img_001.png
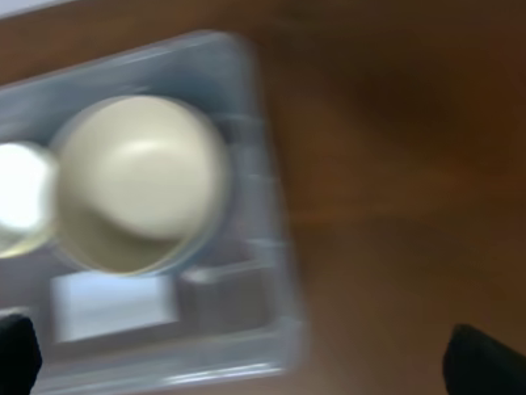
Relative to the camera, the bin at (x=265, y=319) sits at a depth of 430 mm.
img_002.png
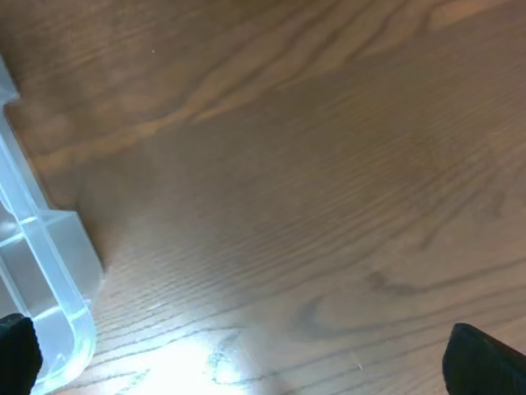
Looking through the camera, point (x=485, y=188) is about 391 mm away.
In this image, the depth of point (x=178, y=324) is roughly 358 mm.
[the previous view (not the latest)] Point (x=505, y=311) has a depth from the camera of 409 mm.
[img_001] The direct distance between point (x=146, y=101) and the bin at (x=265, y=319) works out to 243 mm.
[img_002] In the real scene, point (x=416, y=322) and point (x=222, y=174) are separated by 217 mm, point to point.
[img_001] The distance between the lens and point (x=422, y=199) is 440 mm.
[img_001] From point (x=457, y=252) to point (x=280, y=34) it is 306 mm.
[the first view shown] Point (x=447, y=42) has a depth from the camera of 475 mm.
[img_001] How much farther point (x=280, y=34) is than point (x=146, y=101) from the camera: 110 mm.
